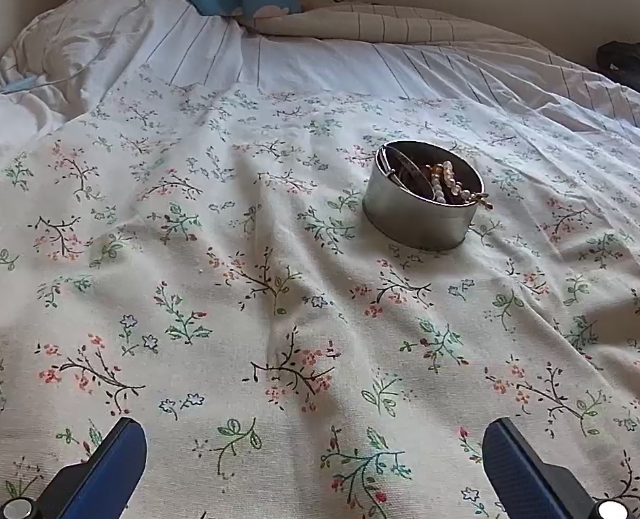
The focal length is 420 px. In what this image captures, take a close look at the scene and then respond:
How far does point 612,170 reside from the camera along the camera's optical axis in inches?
18.68

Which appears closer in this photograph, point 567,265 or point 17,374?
point 17,374

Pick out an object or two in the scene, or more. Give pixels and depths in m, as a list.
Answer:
- round silver tin (422,205): 0.321 m
- floral cloth (246,339): 0.251 m

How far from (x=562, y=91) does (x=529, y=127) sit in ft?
0.918

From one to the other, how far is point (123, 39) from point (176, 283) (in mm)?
535

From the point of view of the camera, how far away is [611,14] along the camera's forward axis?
0.901m

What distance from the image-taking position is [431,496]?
0.156 m

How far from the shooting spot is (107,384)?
0.187 metres

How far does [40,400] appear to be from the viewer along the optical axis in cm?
14.6

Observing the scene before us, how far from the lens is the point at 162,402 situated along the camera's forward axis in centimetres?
19.8

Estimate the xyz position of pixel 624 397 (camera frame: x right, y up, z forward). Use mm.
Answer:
(212, -88, 221)

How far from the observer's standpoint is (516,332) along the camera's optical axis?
262 millimetres

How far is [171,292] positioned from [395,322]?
0.488 ft

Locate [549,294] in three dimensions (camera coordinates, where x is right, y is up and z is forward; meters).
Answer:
(0.182, -0.023, 0.296)

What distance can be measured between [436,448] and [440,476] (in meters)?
0.021

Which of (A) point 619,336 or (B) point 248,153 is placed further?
(B) point 248,153

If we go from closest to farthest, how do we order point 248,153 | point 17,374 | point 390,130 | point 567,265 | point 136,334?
1. point 17,374
2. point 136,334
3. point 567,265
4. point 248,153
5. point 390,130

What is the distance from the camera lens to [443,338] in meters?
0.252
